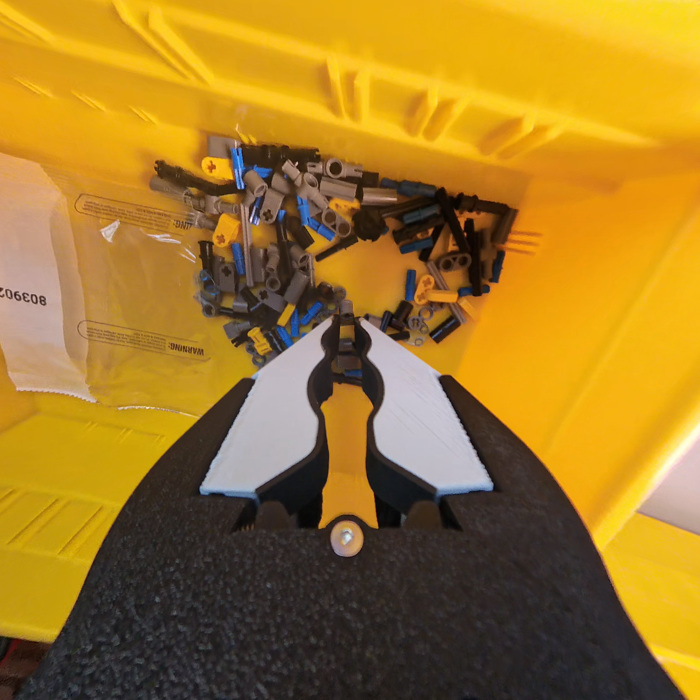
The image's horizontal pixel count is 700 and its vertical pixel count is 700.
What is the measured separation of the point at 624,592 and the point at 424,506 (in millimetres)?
151

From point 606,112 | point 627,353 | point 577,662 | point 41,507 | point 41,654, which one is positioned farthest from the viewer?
point 41,654

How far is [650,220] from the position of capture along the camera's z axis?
0.08m

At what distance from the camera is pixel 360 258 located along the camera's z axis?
0.15m

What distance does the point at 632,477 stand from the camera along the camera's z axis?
7.9 centimetres

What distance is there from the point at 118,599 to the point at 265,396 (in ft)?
0.16

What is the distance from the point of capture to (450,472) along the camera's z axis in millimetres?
67

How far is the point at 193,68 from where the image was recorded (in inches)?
3.07

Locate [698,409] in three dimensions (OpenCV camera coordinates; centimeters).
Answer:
(8.1, 1.4, 6.8)

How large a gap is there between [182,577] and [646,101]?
0.12 meters

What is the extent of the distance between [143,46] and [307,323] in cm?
11.1

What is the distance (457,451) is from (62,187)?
0.687 ft

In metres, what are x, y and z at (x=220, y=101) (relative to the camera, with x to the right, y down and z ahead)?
(-0.042, -0.081, 0.096)

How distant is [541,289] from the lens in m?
0.12

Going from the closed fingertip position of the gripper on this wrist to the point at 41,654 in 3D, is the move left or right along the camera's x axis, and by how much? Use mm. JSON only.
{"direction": "left", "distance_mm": 1815}

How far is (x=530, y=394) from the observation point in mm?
120

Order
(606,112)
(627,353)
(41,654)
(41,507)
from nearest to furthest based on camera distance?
(606,112) → (627,353) → (41,507) → (41,654)

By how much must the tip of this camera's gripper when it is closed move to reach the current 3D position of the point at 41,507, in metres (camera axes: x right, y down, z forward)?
(-0.160, 0.096, 0.000)

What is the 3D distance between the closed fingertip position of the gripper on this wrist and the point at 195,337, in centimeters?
9.2

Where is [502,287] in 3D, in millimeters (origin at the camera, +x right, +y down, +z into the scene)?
(77, -31, 148)

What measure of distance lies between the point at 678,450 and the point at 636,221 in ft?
0.21

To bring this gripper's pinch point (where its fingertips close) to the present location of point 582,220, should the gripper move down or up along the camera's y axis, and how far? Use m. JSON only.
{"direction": "up", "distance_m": 0.033}

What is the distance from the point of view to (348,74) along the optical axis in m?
0.07

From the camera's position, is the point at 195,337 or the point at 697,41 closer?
the point at 697,41

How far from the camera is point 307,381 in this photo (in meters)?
0.09

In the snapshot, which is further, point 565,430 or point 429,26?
point 565,430

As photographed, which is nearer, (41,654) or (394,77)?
(394,77)
